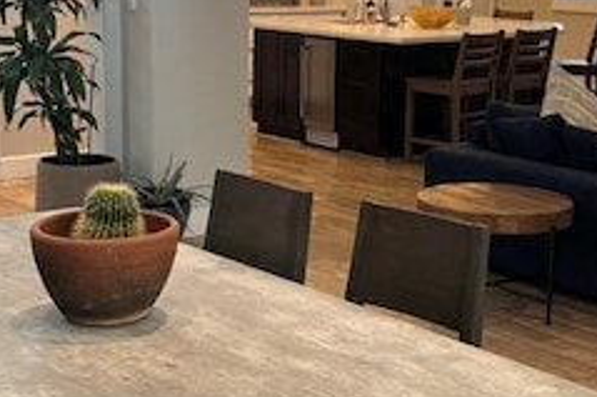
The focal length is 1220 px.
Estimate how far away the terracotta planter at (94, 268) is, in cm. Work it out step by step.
Opposite edges: (29, 248), (178, 248)
Physical size ~ 28.4 cm
Size in the image = 178 - 29 = 149 px
Distance = focal length * physical size / size in the image = 1220 * 28.4 / 149 = 232.5 cm
